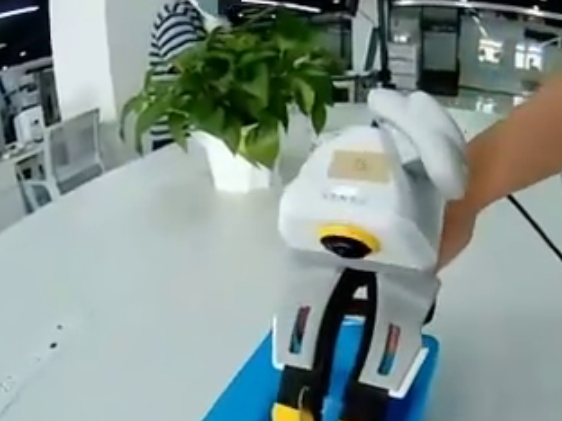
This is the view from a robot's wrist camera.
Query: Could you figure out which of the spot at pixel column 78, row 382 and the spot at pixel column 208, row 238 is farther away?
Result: The spot at pixel column 208, row 238.
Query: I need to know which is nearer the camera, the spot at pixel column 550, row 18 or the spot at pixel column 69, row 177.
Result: The spot at pixel column 69, row 177.
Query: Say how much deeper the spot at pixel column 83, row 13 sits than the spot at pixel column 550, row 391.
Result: 97.5 inches.
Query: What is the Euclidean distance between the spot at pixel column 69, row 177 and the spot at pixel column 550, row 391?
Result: 101.2 inches.
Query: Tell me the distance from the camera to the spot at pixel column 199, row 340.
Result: 13.8 inches.
